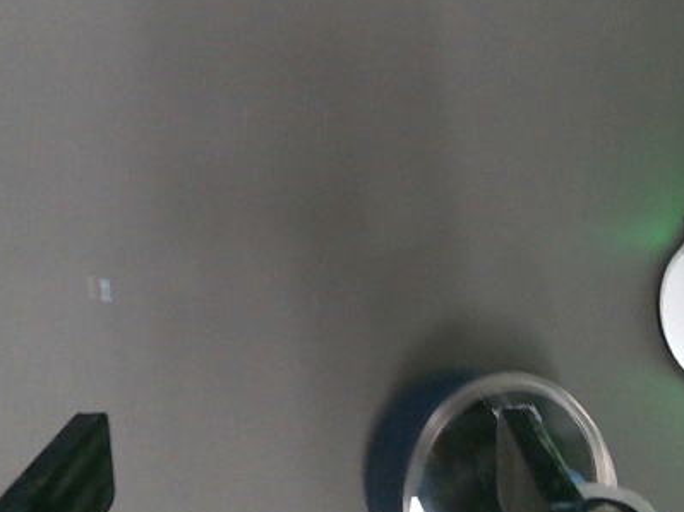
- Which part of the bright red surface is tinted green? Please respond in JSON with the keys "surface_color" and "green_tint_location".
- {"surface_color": "grey, not bright red", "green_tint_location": "near the right edge of the photo"}
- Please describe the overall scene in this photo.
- The photo shows a mostly bare, plain surface with soft shadows across it. A dark blue container with a pale rim stands near the bottom, with one dark gripper finger over it and another at the lower left. Part of a white object with a curved edge is visible at the right edge.
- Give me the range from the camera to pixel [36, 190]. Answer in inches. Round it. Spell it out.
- eighteen inches
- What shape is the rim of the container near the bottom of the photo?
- The visible part of the rim is curved, which suggests that it is round.
